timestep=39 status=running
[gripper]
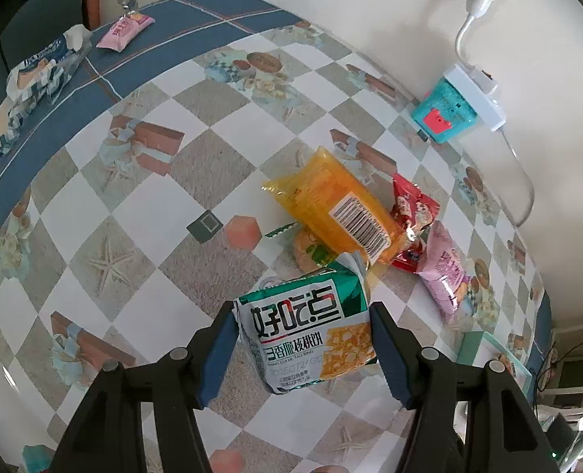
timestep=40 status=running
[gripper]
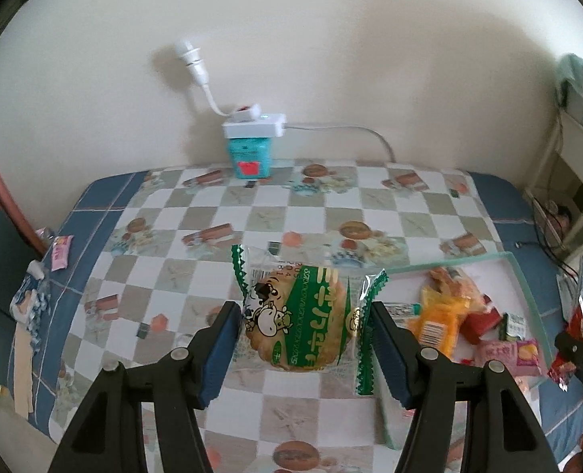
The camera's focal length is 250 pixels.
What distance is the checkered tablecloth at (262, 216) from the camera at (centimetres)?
42.1
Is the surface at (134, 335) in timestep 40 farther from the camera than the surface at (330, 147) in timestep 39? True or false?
true
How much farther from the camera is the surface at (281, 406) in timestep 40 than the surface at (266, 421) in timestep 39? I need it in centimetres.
7.5
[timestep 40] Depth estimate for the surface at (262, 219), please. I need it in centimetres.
41.6
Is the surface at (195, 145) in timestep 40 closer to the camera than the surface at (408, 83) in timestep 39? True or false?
false
